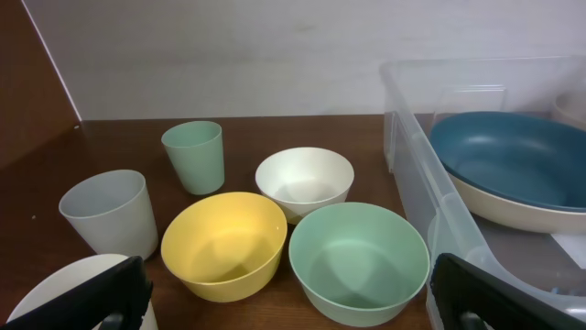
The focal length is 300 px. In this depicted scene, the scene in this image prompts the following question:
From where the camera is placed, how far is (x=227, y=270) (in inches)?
11.52

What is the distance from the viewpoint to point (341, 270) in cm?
29.3

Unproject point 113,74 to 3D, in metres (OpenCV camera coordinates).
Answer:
(-0.378, -0.189, 0.613)

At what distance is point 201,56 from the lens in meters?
0.579

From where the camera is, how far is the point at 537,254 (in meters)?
0.296

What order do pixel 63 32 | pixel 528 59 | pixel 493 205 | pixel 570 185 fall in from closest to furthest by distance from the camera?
pixel 493 205 → pixel 570 185 → pixel 528 59 → pixel 63 32

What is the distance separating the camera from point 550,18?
0.499 metres

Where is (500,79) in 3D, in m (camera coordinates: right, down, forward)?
(0.292, -0.122, 0.417)

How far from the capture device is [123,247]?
0.292 m

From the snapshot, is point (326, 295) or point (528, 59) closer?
point (326, 295)

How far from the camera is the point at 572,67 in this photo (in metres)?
0.401

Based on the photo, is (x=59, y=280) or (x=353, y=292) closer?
(x=59, y=280)

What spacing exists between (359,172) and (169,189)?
27.8 cm

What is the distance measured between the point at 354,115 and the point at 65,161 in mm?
545

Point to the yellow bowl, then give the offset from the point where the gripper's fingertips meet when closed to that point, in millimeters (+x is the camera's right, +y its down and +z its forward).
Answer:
(224,243), offset (-72, 48, 216)

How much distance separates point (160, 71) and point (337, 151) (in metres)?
0.397

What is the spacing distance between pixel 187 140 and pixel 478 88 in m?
0.422

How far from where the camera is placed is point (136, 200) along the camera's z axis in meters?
0.284
